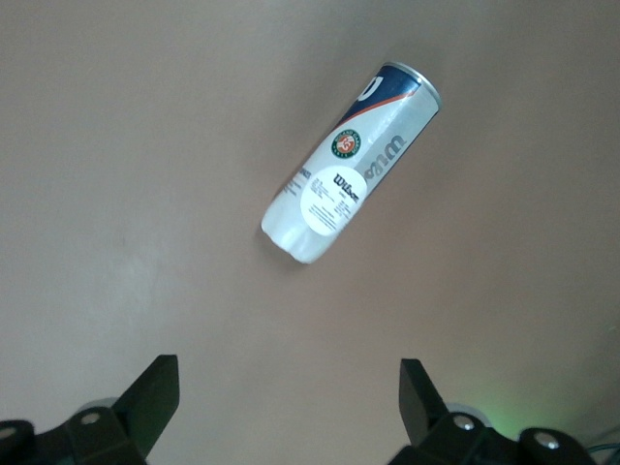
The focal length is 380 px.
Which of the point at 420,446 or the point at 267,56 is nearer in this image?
the point at 420,446

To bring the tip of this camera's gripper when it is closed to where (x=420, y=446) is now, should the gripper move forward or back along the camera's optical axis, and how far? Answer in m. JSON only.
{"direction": "back", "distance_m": 0.075}

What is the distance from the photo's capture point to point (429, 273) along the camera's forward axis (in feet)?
1.603

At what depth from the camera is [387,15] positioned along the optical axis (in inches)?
15.79

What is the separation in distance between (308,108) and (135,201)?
212mm

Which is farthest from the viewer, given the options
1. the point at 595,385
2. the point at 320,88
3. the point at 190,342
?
the point at 595,385

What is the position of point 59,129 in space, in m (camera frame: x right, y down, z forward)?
(-0.251, -0.106, 0.368)

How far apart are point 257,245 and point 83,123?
0.705ft

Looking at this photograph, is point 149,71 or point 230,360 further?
point 230,360

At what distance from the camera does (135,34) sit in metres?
0.361

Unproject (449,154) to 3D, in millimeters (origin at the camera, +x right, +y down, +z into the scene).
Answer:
(165, -100, 454)

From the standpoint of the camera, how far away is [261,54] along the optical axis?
1.269ft

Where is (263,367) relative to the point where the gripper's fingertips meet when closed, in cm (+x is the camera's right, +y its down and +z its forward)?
(-5.2, 10.4, 31.2)

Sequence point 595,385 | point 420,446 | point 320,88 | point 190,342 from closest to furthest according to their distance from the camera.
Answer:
point 420,446, point 320,88, point 190,342, point 595,385

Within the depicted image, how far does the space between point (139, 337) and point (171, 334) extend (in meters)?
0.036

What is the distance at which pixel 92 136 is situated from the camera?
375mm

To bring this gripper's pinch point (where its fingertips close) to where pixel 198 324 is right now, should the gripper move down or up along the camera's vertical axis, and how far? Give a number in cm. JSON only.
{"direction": "down", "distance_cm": 4.2}

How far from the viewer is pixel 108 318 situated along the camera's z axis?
1.388 feet

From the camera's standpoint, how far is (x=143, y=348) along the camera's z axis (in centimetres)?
43.9

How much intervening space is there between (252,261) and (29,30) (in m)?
0.305

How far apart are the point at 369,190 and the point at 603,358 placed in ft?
1.681

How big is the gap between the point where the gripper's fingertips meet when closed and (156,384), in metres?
0.057

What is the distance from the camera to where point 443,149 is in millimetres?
451

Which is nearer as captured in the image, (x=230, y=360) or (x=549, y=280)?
(x=230, y=360)

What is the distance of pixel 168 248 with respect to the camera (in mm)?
417

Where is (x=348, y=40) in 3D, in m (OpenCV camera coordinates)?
(0.038, -0.211, 0.400)

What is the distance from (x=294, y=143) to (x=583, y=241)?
1.415 feet
